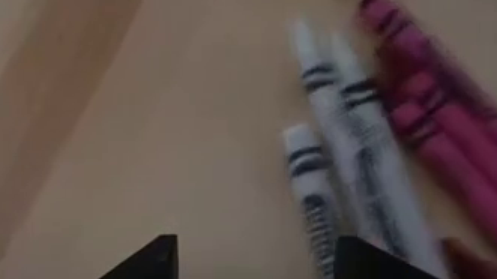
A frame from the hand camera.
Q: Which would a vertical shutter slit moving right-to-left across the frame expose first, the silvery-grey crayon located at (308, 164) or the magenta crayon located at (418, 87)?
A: the magenta crayon
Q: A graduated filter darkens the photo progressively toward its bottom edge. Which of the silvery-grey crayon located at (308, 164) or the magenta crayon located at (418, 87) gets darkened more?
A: the silvery-grey crayon
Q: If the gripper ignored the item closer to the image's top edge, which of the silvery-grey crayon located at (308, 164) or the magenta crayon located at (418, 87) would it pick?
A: the silvery-grey crayon
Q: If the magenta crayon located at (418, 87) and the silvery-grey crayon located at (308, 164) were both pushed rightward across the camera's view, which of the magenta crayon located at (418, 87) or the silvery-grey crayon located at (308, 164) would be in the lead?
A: the magenta crayon
